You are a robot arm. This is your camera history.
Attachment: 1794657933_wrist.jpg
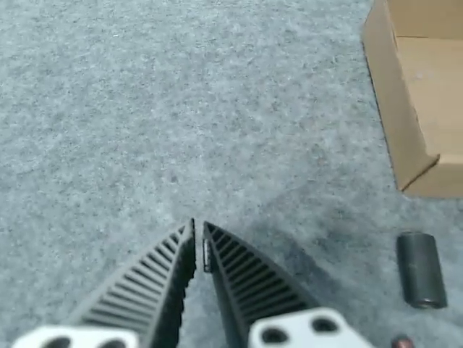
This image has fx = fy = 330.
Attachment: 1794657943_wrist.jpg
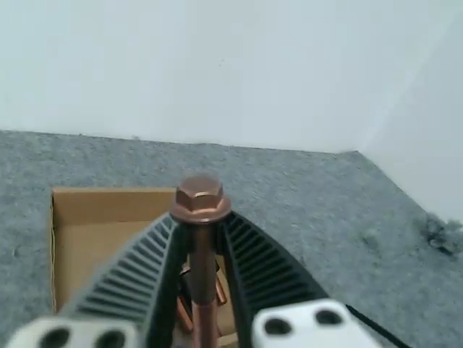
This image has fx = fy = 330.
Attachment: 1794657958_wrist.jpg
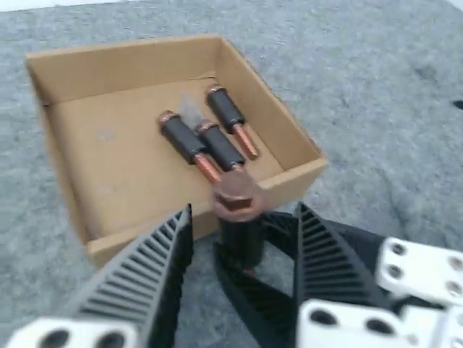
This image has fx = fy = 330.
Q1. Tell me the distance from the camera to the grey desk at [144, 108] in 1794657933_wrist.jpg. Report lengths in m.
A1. approx. 0.236 m

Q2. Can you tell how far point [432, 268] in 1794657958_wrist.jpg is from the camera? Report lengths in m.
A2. approx. 0.113 m

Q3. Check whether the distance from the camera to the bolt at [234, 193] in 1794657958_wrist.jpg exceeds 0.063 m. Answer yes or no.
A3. yes

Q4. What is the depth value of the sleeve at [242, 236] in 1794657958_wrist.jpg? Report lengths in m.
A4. approx. 0.120 m

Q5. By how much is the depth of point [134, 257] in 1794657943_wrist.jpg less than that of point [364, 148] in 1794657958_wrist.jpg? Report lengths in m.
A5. 0.187 m

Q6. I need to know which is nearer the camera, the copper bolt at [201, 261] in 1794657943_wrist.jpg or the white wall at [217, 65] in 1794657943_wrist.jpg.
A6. the copper bolt

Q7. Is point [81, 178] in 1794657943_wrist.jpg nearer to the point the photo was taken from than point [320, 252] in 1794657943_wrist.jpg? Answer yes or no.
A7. yes

